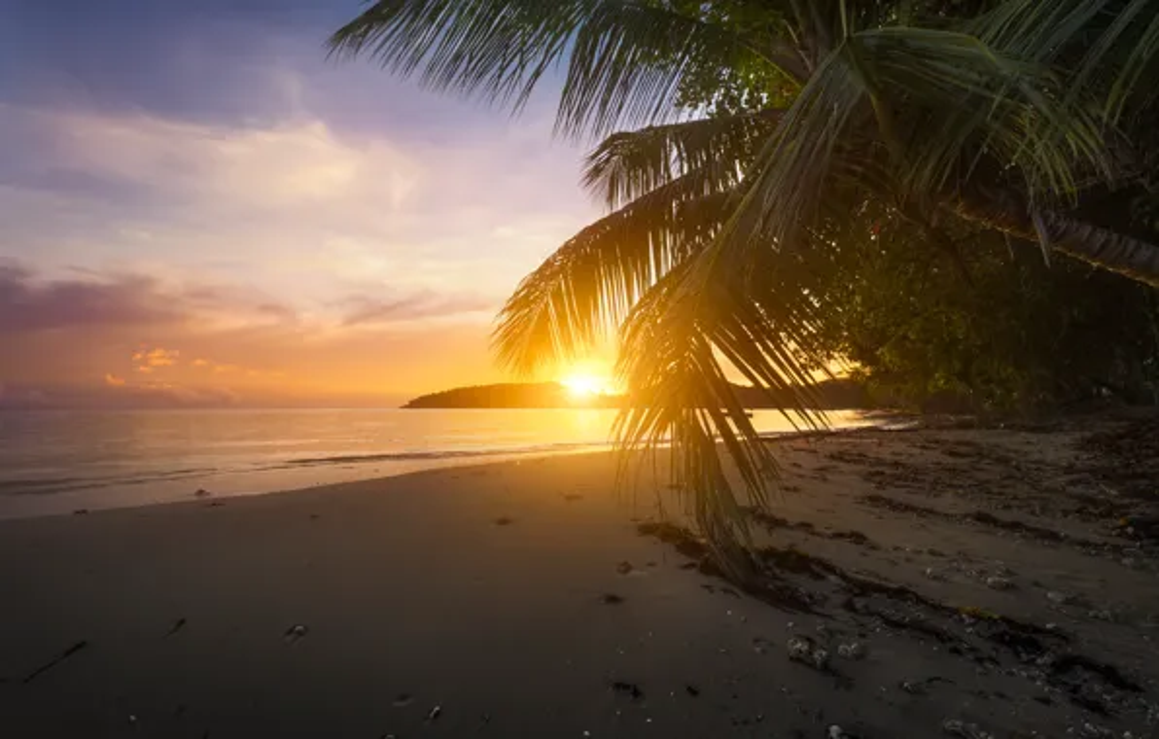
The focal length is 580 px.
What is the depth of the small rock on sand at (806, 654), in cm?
289.8
